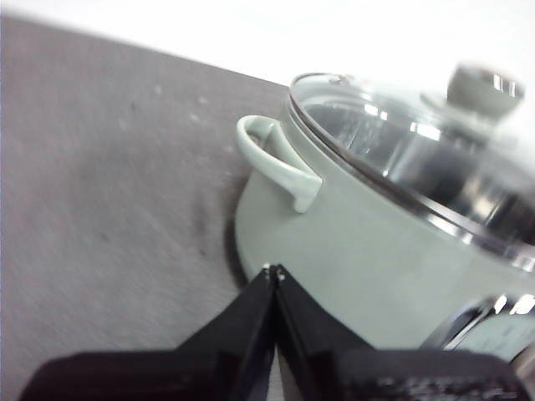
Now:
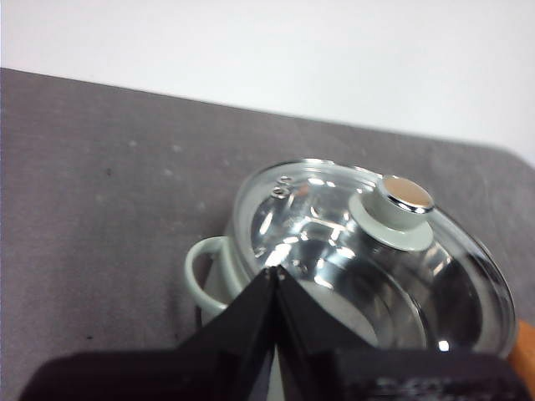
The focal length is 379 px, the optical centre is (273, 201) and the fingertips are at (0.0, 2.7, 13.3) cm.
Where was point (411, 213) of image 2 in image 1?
[503, 94]
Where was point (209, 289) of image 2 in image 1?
[245, 202]
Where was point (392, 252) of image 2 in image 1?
[477, 146]
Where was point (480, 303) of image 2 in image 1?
out of view
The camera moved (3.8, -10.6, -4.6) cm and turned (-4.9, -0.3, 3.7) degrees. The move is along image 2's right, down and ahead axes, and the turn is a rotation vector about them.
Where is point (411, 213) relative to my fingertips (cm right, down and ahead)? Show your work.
Match in image 1: (503, 94)
Lens distortion: small
Without the rotation = (503, 94) rotated by (4.9, 0.3, -3.7) degrees = (504, 42)
Shift in y = 42 - 213 = -171 px
Pixels from centre = 42 - 201 = -159 px
Depth = (focal length × move down - pixels from centre × move ahead) / shift = (379 × (-10.6) - (-159) × (-4.6)) / (-171) = (-4017.4 - 731.4) / (-171) = -4748.8 / (-171) = 27.8 cm
Right of the camera = (x - centre x) × depth / focal length = (411 - 273) × 27.8 / 379 = 10.1 cm
Down from the camera = (y - centre y) × depth / focal length = (213 - 201) × 27.8 / 379 = 0.9 cm
Offset = (right, down, depth) - fingertips = (10.1, 0.9, 27.8) - (0.0, 2.7, 13.3) = (10.1, -1.8, 14.5) cm
Would the fingertips close on that exact spot? no
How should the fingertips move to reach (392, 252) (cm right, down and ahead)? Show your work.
Match in image 1: (477, 146)
Lens distortion: small
Without the rotation = (477, 146) rotated by (4.9, 0.3, -3.7) degrees = (478, 99)
Shift in y = 99 - 252 = -153 px
Pixels from centre = 99 - 201 = -102 px
Depth = (focal length × move down - pixels from centre × move ahead) / shift = (379 × (-10.6) - (-102) × (-4.6)) / (-153) = (-4017.4 - 469.2) / (-153) = -4486.6 / (-153) = 29.3 cm
Right of the camera = (x - centre x) × depth / focal length = (392 - 273) × 29.3 / 379 = 9.2 cm
Down from the camera = (y - centre y) × depth / focal length = (252 - 201) × 29.3 / 379 = 3.9 cm
Offset = (right, down, depth) - fingertips = (9.2, 3.9, 29.3) - (0.0, 2.7, 13.3) = (9.2, 1.2, 16.0) cm
Would the fingertips close on that exact spot? no
